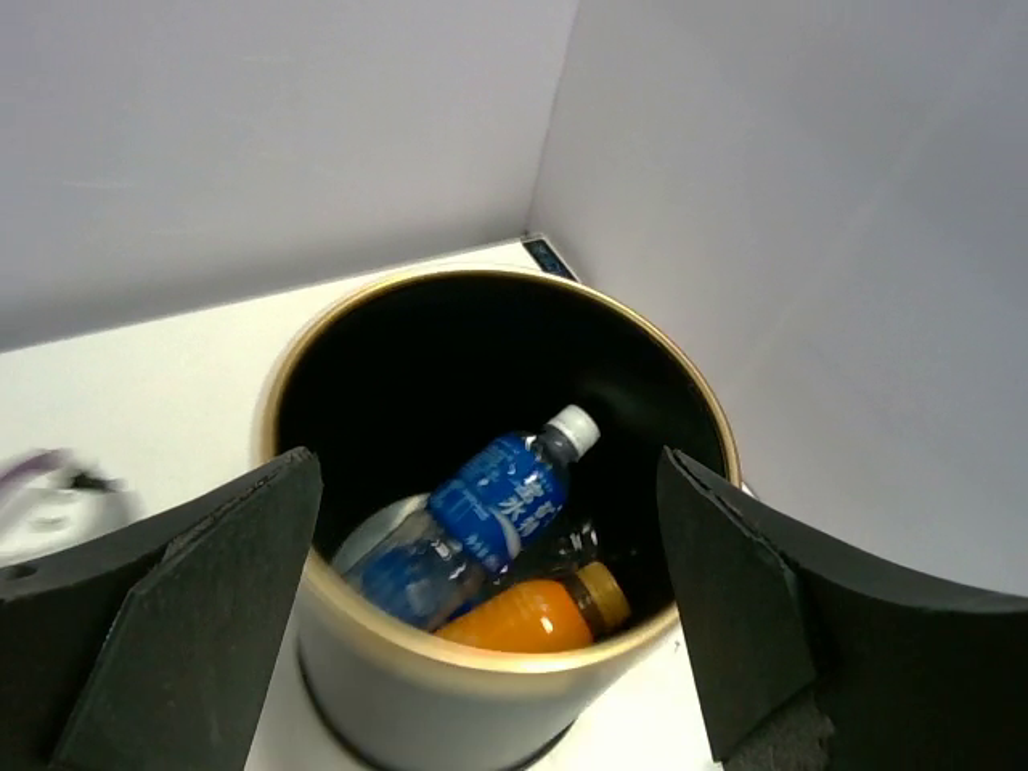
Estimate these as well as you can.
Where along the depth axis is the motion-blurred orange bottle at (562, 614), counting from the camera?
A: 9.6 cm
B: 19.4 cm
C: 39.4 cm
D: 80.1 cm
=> C
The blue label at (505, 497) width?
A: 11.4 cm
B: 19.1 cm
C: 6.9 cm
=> C
